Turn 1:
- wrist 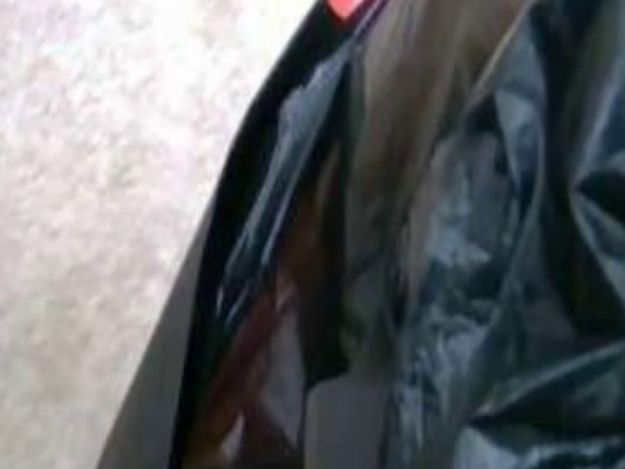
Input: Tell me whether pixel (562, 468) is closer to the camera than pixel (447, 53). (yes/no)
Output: Yes.
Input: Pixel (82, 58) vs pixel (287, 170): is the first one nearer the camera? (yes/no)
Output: No.
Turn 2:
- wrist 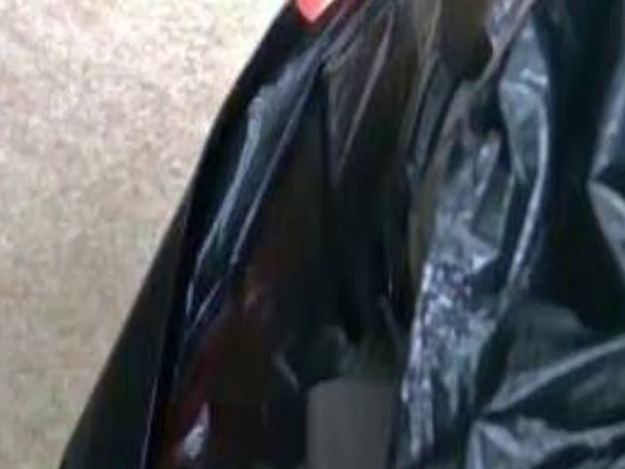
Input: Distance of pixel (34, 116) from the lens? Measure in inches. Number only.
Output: 16.7
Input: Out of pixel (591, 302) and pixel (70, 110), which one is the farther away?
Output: pixel (70, 110)
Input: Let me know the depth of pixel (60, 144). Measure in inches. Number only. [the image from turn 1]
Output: 19.0
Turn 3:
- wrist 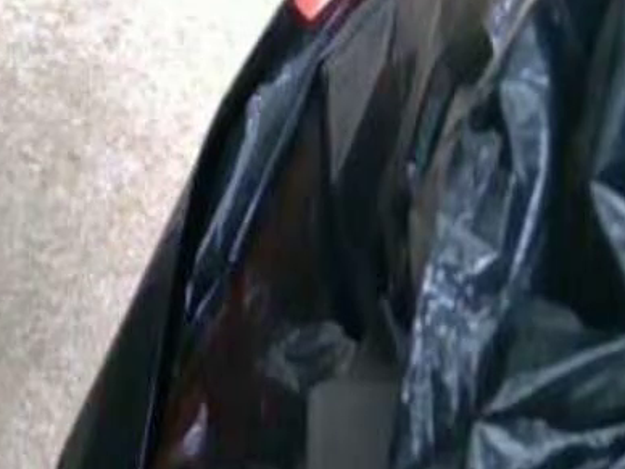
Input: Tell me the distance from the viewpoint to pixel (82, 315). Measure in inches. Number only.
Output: 16.1
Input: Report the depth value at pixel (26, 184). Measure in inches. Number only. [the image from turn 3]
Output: 16.6
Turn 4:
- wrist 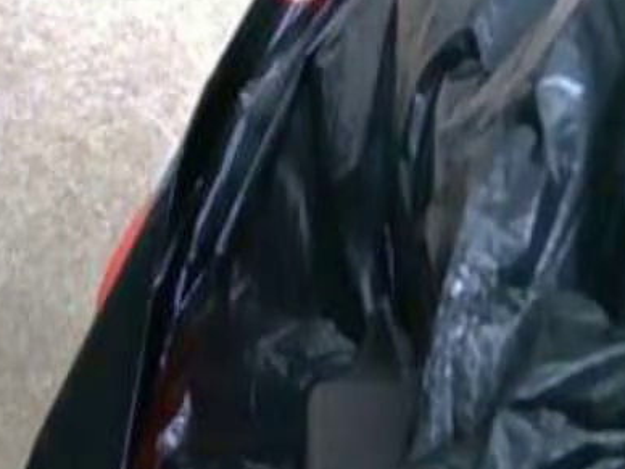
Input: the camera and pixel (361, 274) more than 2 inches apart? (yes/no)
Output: Yes.
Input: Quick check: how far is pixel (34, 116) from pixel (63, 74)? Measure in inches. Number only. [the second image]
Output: 1.1
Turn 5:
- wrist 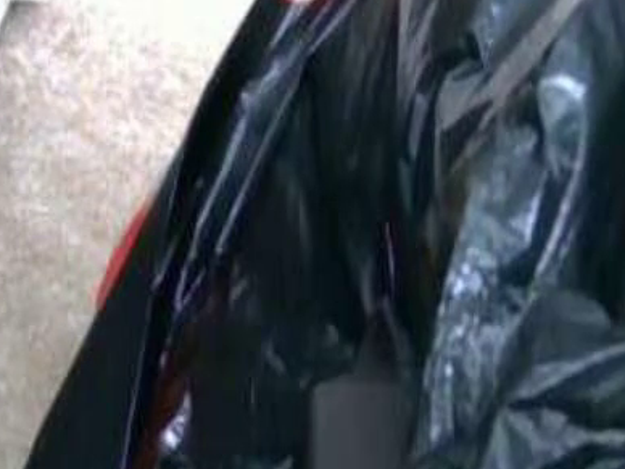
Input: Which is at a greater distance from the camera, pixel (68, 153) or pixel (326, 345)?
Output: pixel (68, 153)
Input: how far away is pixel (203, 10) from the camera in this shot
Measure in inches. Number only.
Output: 22.6
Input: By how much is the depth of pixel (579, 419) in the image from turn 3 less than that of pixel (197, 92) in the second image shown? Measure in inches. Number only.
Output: 15.1
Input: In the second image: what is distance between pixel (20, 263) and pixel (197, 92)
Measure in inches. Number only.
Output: 5.3
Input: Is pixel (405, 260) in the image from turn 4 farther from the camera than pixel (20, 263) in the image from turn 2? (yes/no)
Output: No.
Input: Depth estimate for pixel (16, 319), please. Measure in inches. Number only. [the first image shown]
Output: 16.7
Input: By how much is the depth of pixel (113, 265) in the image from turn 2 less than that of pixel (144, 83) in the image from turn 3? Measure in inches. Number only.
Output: 3.0
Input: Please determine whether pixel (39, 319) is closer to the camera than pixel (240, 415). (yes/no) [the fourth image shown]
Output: No.
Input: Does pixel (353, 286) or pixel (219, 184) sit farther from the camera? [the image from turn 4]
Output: pixel (219, 184)
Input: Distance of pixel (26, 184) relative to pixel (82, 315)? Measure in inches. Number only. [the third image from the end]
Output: 2.4
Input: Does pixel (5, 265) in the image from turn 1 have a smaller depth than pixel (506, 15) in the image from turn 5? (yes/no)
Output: No.
